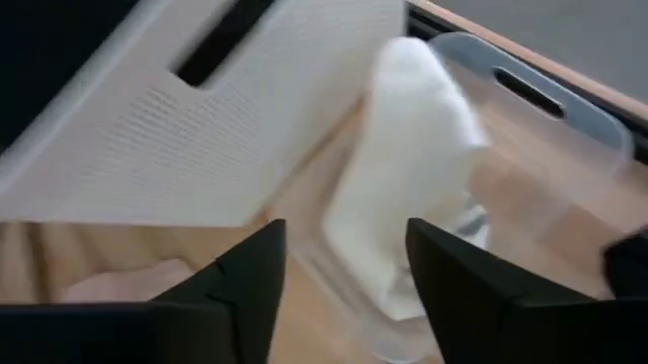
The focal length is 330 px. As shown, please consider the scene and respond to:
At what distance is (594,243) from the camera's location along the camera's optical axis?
0.239 metres

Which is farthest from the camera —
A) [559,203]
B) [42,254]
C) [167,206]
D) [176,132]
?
[42,254]

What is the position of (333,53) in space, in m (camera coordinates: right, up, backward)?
(0.009, 0.094, -0.240)

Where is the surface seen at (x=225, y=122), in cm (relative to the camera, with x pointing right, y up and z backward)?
(-5.9, 3.6, -20.2)

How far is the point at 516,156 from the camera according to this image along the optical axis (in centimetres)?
27.1

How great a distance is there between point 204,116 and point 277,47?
0.195 feet

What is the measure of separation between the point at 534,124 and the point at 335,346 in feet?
0.820

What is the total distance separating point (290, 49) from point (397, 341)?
233 millimetres

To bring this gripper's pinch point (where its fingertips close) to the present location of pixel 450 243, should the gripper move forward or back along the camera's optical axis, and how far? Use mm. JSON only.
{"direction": "back", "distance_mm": 24}

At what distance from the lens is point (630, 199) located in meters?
0.239

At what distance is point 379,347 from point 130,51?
26.2 cm

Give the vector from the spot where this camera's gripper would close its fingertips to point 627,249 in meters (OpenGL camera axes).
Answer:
(0.097, -0.005, -0.006)

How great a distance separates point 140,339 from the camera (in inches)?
1.33

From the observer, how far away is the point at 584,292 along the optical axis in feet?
0.765

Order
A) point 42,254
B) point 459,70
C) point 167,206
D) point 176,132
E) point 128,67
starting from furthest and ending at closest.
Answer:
point 42,254 > point 459,70 > point 167,206 > point 176,132 > point 128,67

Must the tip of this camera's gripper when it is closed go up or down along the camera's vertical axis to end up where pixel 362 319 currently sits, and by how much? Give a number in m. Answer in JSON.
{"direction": "down", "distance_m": 0.096}

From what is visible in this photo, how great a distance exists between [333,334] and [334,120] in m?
0.192

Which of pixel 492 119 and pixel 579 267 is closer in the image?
pixel 579 267

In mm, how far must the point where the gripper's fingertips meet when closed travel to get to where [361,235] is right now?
174

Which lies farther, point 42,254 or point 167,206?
point 42,254

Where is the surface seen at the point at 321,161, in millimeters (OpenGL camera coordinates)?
(0, 21, -326)

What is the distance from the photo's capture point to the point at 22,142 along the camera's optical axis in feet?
0.420

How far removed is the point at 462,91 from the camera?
0.299 metres

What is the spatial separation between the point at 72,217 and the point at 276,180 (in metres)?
0.168

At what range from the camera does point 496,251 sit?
0.843 feet

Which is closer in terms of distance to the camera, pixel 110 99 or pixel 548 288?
pixel 548 288

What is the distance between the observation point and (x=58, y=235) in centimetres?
41.0
